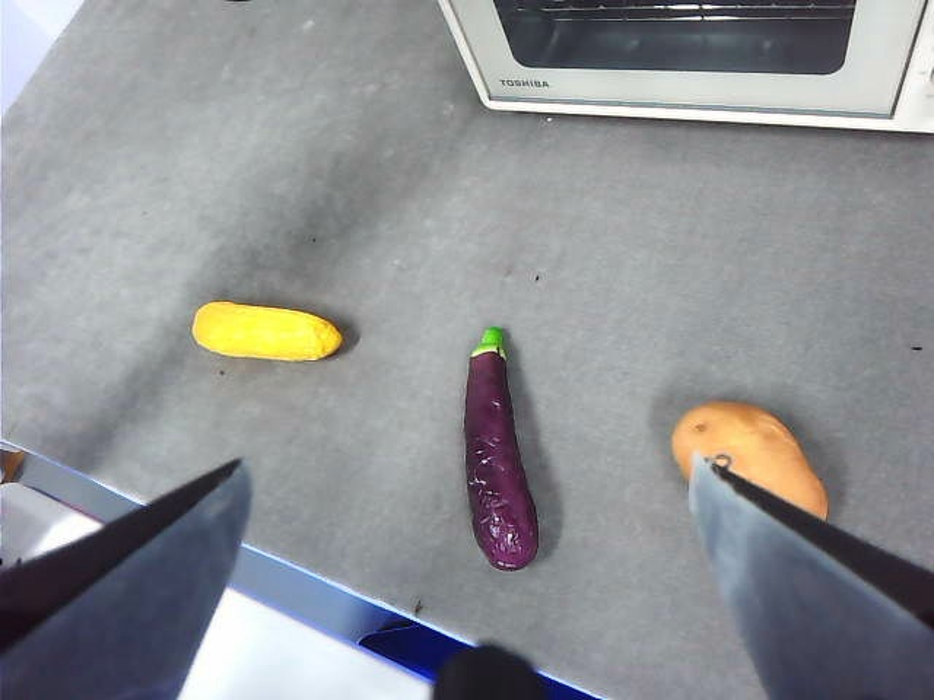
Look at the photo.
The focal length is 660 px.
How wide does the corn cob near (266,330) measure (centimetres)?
The corn cob near (266,330): about 4 centimetres.

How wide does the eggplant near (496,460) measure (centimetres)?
The eggplant near (496,460): about 4 centimetres.

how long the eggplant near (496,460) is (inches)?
That's around 6 inches.

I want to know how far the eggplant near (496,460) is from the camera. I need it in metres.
Maybe 0.41 metres.

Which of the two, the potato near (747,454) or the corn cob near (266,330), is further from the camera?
The corn cob is further.

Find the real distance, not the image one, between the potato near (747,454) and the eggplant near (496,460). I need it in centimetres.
15 centimetres or so.

